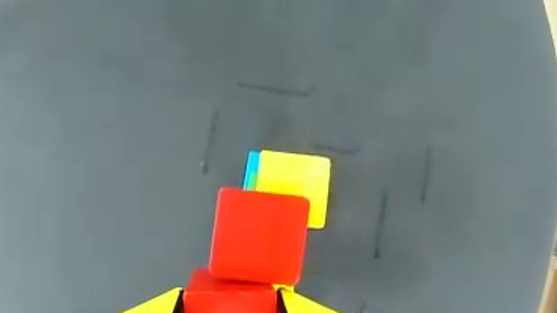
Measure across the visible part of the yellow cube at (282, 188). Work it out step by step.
Real span ≈ 3.1 cm
Opposite edges: (255, 185), (327, 193)
Span in pixels = sqrt((327 - 255)^2 + (193 - 185)^2) = 72 px
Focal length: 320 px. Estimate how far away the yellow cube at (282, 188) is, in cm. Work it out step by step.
Depth = focal length * real span / span in pixels = 320 * 3.1 / 72 = 13.8 cm
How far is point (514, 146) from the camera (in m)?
0.200
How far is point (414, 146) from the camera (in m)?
0.211
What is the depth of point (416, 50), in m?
0.213
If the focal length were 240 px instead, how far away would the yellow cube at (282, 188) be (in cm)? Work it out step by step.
Depth = focal length * real span / span in pixels = 240 * 3.1 / 72 = 10.3 cm
